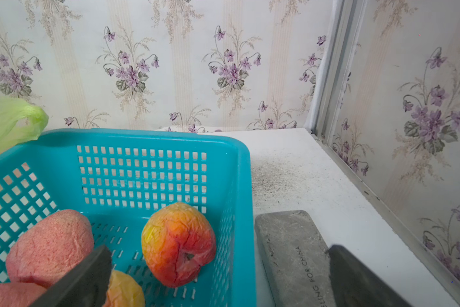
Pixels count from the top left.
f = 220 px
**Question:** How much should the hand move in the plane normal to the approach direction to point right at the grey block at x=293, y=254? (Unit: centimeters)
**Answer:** 7.7 cm right and 11.5 cm down

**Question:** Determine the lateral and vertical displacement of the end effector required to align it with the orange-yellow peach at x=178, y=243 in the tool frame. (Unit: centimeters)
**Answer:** 3.6 cm left and 8.6 cm down

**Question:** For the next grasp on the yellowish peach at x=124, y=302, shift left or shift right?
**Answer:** left

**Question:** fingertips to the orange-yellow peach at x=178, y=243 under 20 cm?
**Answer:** yes

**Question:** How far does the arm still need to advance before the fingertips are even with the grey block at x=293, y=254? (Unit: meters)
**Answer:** 0.087 m

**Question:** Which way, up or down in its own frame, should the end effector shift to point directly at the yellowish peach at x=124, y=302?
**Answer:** down

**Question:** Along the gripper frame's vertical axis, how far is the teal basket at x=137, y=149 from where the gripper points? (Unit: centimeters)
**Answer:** 5.4 cm down

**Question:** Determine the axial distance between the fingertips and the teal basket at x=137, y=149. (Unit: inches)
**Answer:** 6.9 in

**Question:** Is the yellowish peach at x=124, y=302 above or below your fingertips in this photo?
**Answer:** below

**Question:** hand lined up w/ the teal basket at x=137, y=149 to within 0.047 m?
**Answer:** no

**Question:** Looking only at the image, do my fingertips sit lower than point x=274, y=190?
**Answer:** yes

